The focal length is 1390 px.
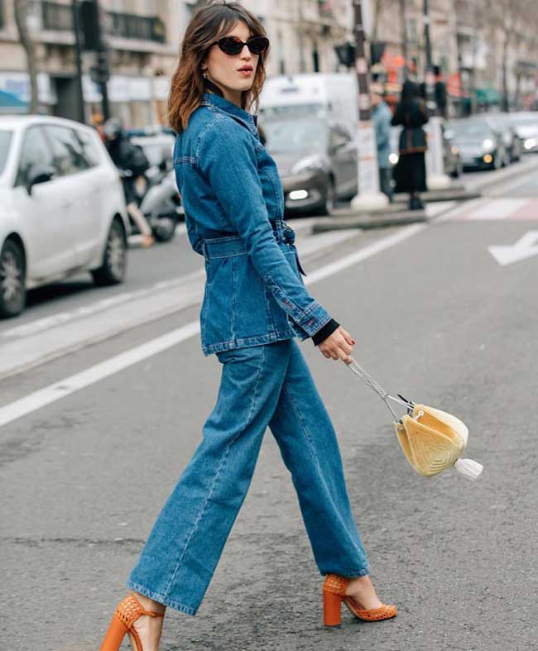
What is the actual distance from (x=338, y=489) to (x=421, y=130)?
15.9m

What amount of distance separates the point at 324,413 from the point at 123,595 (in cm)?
99

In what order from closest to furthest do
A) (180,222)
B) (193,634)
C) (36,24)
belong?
(193,634), (180,222), (36,24)

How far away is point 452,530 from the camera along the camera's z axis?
486 cm

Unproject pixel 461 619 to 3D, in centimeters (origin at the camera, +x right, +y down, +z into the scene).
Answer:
(54, 83, 394)

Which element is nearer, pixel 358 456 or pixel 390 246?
pixel 358 456

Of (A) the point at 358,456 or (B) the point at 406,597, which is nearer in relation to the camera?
(B) the point at 406,597

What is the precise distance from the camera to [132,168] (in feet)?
65.8

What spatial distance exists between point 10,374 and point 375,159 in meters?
12.1

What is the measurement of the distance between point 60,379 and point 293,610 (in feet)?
14.8

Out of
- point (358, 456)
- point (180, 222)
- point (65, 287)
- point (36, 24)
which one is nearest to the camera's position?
point (358, 456)

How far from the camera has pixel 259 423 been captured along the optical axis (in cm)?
374

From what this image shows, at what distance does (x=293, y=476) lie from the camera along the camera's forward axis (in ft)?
12.8

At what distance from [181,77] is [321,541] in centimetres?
133

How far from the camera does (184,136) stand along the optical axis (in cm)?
365

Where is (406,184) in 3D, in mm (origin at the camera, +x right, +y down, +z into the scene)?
(1921, -1962, 19438)

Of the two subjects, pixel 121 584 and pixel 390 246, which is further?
pixel 390 246

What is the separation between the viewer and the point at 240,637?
392 centimetres

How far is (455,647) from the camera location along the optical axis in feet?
12.2

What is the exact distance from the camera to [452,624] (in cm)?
390

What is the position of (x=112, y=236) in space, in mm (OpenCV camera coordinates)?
(-1559, -885, 13930)

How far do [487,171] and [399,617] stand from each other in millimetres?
34052

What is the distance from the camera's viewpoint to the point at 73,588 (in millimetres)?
4449
